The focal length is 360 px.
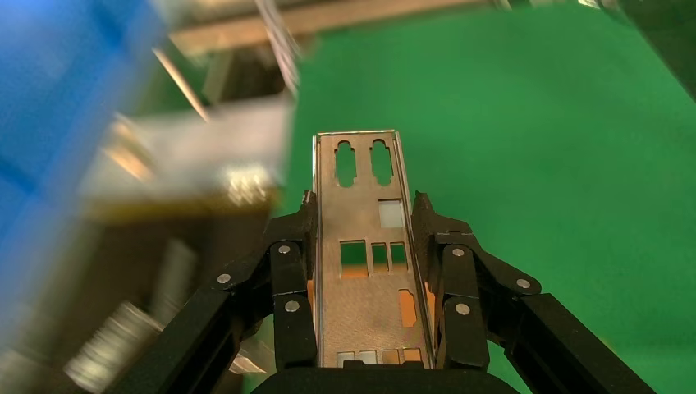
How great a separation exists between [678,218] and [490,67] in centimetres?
30.9

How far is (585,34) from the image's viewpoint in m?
0.55

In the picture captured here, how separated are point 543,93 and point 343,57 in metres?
0.32

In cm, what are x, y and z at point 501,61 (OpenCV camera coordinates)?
(23.4, -21.4, 54.6)

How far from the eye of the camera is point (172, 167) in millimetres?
715

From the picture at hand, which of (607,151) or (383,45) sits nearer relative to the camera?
(607,151)

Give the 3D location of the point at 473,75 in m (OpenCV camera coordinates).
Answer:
(0.189, -0.193, 0.542)

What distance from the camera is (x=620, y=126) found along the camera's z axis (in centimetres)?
45.3

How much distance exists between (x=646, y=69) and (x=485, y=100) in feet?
0.73

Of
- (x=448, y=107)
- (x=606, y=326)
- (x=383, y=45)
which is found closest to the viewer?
(x=606, y=326)

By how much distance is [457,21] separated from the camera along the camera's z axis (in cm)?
61.1

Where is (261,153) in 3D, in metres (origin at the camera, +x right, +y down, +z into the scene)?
(-0.169, -0.092, 0.693)

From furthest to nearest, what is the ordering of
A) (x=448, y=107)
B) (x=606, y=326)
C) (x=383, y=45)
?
(x=383, y=45) → (x=448, y=107) → (x=606, y=326)

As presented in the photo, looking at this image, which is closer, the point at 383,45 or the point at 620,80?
the point at 620,80

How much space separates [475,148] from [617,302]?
23.2cm

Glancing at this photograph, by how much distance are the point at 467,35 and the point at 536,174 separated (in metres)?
0.29

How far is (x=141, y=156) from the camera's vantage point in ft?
2.46

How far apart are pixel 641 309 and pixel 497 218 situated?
0.514ft

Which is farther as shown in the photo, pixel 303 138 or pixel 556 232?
pixel 303 138

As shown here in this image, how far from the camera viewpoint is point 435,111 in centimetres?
51.8

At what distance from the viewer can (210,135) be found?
75.2cm

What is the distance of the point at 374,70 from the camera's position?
582mm

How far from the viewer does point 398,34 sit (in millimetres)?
620
